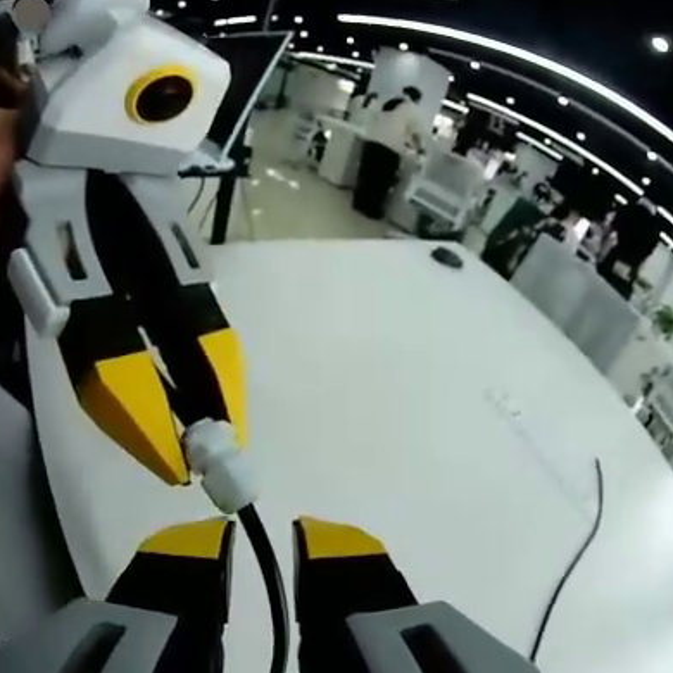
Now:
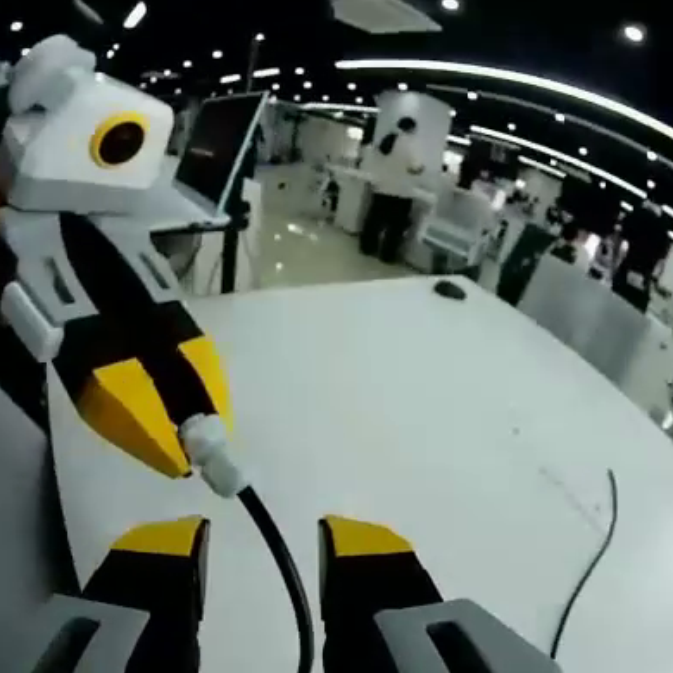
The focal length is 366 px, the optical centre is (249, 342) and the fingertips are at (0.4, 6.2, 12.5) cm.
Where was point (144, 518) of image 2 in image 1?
[160, 517]
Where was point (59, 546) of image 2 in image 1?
[52, 535]
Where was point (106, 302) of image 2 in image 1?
[122, 281]
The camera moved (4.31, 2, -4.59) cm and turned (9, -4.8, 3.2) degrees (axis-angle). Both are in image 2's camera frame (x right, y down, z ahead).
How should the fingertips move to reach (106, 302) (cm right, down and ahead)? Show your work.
Same point in image 1: (122, 281)
Lens distortion: too large to triangulate
Estimated depth ≈ 16.9 cm
Right of the camera ≈ -7.0 cm
Down from the camera ≈ -1.9 cm
From the fingertips = (right, down, depth) - fingertips = (-7.0, -1.9, 16.9) - (0.4, 6.2, 12.5) = (-7.4, -8.1, 4.4) cm
Between the fingers? no
